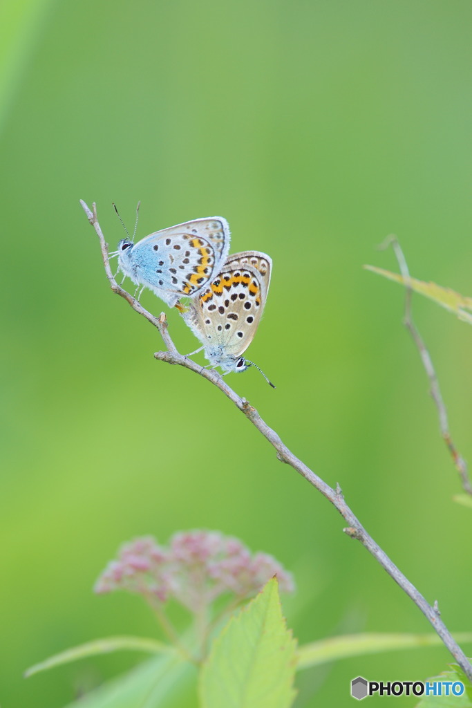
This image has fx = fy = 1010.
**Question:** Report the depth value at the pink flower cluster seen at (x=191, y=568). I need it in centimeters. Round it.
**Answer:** 24cm

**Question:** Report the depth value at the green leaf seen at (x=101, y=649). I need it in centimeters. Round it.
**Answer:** 21cm

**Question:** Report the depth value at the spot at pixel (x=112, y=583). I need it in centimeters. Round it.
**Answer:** 24cm

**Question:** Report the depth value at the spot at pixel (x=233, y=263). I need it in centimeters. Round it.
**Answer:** 24cm

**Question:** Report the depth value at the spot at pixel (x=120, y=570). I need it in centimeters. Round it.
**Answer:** 24cm

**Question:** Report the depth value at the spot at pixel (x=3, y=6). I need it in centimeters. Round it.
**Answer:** 20cm

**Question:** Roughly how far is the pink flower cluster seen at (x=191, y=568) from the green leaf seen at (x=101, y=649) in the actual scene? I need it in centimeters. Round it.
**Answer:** 4cm

